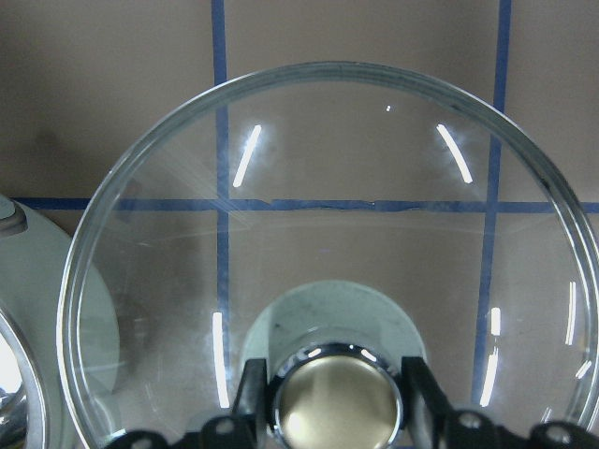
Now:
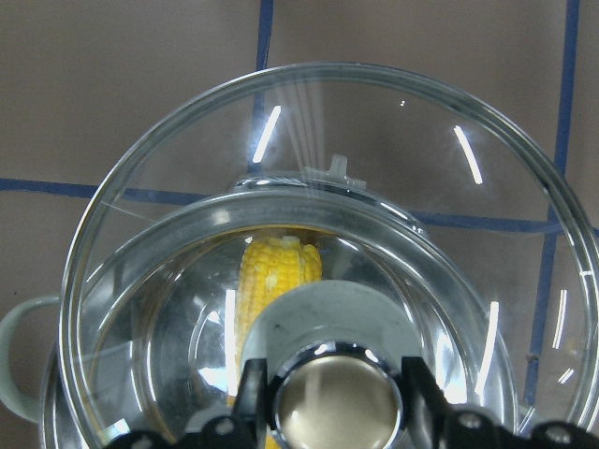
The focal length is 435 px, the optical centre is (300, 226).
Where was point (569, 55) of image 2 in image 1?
[220, 35]
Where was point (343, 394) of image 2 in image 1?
moved
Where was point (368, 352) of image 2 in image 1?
moved
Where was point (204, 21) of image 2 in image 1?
out of view
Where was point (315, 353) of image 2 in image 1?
moved
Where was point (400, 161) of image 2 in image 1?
[66, 151]
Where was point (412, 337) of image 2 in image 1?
moved
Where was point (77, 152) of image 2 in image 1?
out of view
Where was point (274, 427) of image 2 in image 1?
moved
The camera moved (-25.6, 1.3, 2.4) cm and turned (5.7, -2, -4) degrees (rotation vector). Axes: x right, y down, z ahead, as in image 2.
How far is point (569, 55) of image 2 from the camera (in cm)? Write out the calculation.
Match in image 1: (220, 35)
Lens distortion: small
With the camera's turn undone = (220, 35) rotated by (-5.7, 2, 4) degrees = (250, 81)
Shift in x = 250 - 569 = -319 px
Pixels from centre = 250 - 300 = -50 px
Depth = (focal length * move right - pixels from centre * move ahead) / shift = (435 * (-25.6) - (-50) * 2.4) / (-319) = (-11136 - (-120)) / (-319) = -11016 / (-319) = 34.5 cm
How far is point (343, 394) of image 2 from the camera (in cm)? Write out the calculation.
Match in image 1: it moved, so can't triangulate
Depth: about 13.4 cm
